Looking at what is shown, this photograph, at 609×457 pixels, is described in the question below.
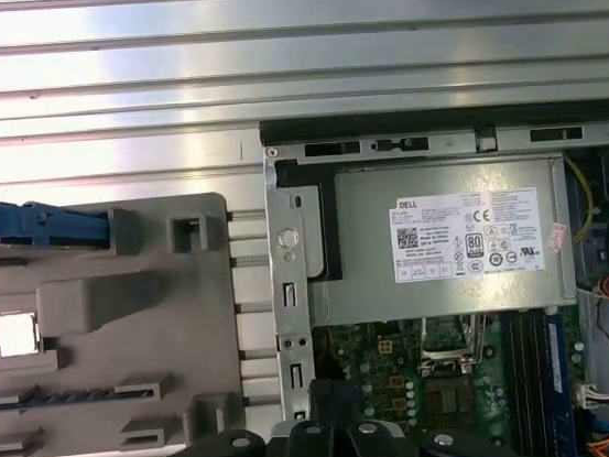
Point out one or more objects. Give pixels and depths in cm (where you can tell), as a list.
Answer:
- disk (44, 226): 24.7 cm
- holder (99, 338)
- case (286, 294): 20.4 cm

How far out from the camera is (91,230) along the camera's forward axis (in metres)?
0.309

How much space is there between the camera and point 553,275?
0.221 meters

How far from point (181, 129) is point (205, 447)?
318 millimetres

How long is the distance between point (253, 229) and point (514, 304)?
22.0 cm

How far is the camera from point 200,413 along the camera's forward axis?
1.115 feet

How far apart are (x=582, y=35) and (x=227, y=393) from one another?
44.6 cm

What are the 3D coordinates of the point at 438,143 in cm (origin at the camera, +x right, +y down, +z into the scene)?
(6.6, -4.1, 21.3)

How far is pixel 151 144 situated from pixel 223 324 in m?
0.166

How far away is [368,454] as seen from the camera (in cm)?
10.4

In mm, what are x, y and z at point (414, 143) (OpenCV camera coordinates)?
(54, -41, 213)

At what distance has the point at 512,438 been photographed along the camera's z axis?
0.355 metres

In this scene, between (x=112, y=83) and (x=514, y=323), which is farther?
(x=112, y=83)

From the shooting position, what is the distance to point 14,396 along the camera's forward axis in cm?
33.4

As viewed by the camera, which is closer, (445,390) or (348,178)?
(348,178)

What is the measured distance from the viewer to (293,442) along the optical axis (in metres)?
0.108

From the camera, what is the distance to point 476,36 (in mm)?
391
